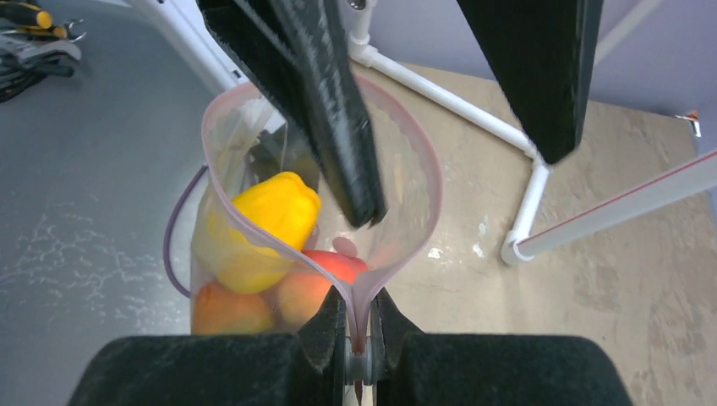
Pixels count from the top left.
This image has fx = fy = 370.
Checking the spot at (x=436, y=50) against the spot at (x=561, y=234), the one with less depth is the spot at (x=561, y=234).
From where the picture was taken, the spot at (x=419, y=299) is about 51.3 centimetres away.
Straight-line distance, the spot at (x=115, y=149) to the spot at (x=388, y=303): 54.6 centimetres.
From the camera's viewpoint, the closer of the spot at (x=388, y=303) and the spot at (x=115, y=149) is the spot at (x=388, y=303).
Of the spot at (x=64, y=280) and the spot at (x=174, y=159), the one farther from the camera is the spot at (x=174, y=159).
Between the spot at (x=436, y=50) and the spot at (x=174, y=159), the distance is 46.7 centimetres.
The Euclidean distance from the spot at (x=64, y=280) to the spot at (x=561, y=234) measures 59.6 centimetres.
